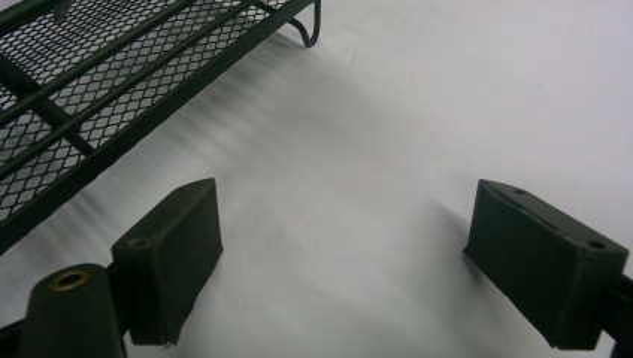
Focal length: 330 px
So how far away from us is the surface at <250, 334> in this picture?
It's roughly 0.09 meters from the lens.

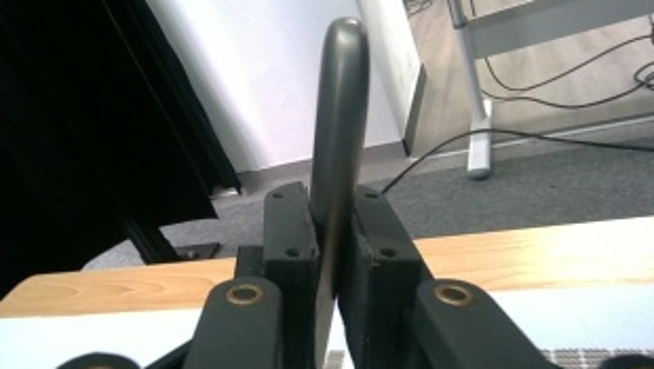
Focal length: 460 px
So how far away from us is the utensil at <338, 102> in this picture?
It's roughly 0.08 meters from the lens.

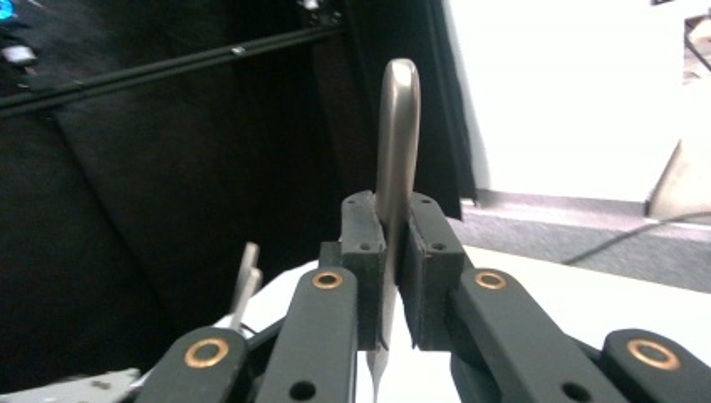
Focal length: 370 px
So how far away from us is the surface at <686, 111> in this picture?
It's roughly 2.39 meters from the lens.

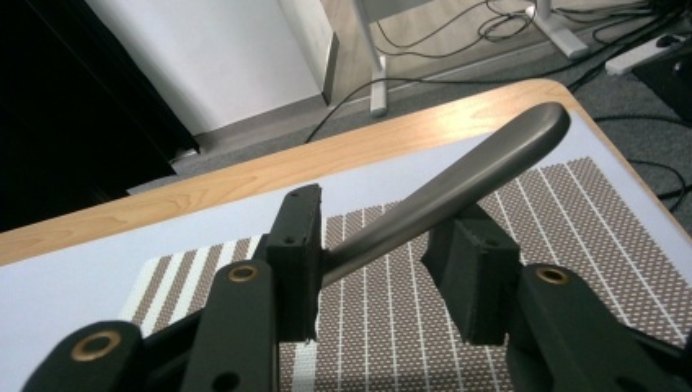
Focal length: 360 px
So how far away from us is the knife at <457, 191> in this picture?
It's roughly 0.08 meters from the lens.

